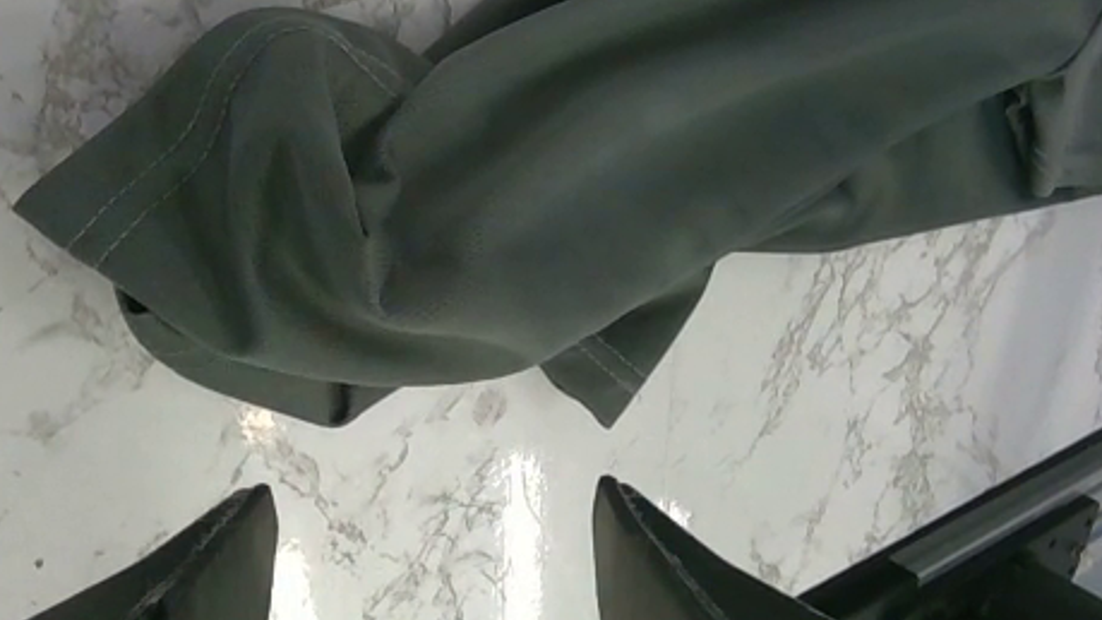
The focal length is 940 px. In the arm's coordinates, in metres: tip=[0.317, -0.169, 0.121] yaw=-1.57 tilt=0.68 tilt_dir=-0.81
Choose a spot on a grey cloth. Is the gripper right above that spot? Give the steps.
Grey cloth: at (834, 27)
Going straight down, the gripper lands at: (283, 369)
Error right in the picture ≈ 0.176 m
Error up in the picture ≈ 0.060 m
Picture right, in the arm's axes = (cos(yaw), sin(yaw)) = (cos(-1.57), sin(-1.57)) = (0.001, -1.000)
Picture up, in the arm's axes = (-sin(yaw), cos(yaw)) = (1.000, 0.001)
Move = error right · picture right + error up · picture up = 0.176 · (0.001, -1.000) + 0.060 · (1.000, 0.001) = (0.060, -0.176) m
Goal = tip + move = (0.317, -0.169) + (0.060, -0.176) = (0.377, -0.345) m
Length of the move = √(0.060² + (-0.176)²) = 0.186 m
Lined up (within 0.02 m)? 0.186 ≥ 0.02, so no
